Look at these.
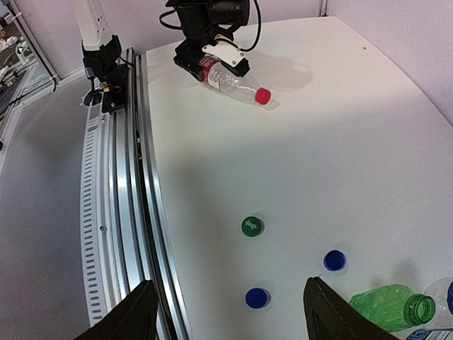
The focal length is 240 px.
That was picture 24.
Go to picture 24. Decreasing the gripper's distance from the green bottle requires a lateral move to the right.
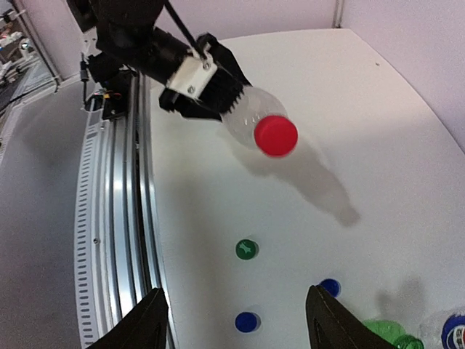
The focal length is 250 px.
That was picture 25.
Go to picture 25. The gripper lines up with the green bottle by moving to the right.
